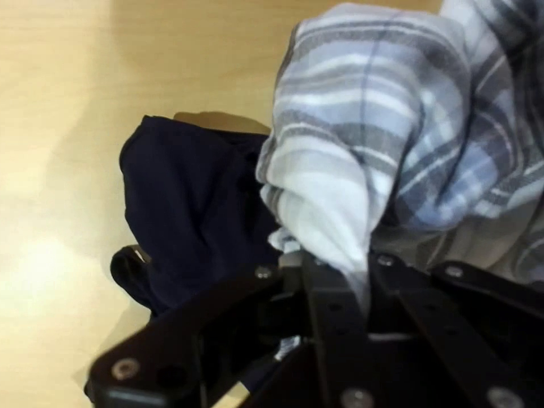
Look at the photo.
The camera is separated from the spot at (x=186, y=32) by 39.8 cm.
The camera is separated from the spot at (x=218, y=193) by 31.2 cm.
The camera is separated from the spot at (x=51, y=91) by 39.6 cm.
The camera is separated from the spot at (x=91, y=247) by 40.4 cm.
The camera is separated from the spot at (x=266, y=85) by 40.3 cm.
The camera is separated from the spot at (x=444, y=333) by 9.0 cm.
